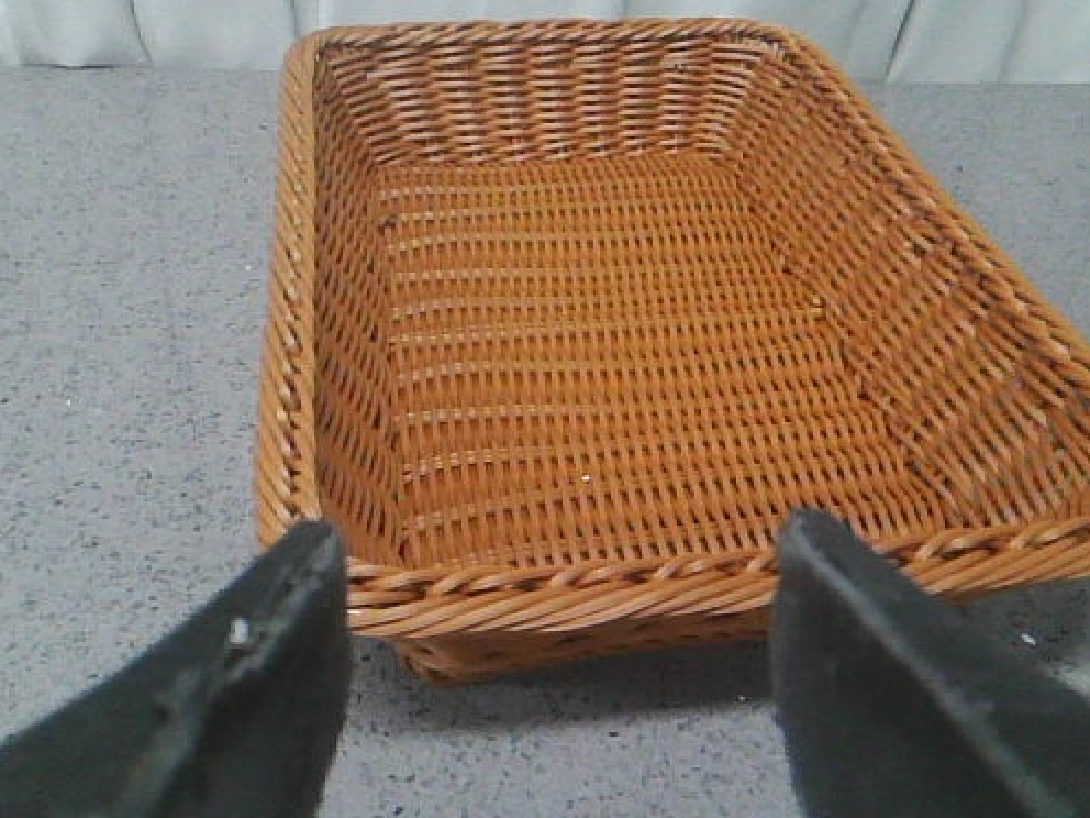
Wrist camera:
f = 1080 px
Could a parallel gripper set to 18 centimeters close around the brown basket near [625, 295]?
no
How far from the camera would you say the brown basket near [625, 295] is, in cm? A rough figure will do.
43
